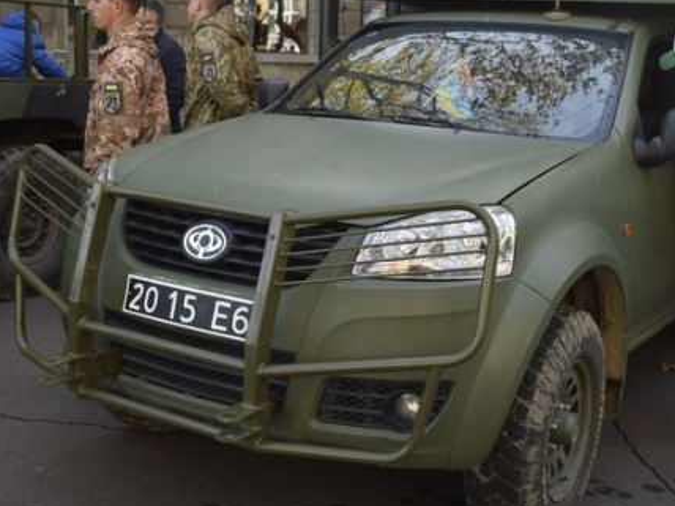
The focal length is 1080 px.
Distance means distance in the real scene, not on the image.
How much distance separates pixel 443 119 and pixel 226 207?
129 cm

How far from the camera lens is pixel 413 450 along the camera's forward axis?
3237 mm

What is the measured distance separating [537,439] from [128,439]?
6.29 ft

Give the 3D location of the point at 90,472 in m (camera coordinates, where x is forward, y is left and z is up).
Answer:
(4.32, 0.96, -0.85)

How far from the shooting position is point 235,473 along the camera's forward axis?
4.31m

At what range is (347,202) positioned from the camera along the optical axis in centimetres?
337

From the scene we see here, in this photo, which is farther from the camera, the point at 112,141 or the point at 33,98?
the point at 33,98

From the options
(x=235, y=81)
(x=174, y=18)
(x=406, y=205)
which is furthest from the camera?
(x=174, y=18)

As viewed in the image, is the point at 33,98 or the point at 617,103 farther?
the point at 33,98

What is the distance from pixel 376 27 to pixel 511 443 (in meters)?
2.37

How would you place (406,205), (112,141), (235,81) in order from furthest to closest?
(235,81), (112,141), (406,205)

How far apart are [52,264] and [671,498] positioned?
422 centimetres

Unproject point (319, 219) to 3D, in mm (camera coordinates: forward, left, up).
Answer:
(3209, 53, 99)

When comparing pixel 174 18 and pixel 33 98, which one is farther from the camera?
pixel 174 18

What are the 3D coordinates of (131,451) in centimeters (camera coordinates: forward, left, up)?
(451, 83, -81)

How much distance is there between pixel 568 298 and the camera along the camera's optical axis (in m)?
4.06

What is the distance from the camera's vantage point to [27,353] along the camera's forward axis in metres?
3.75

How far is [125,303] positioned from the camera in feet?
11.9

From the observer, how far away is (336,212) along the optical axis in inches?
128

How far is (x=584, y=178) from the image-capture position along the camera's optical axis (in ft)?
12.6

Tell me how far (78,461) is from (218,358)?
1386mm

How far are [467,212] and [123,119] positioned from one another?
2.75m

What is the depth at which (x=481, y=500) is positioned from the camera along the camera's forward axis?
3.59 meters
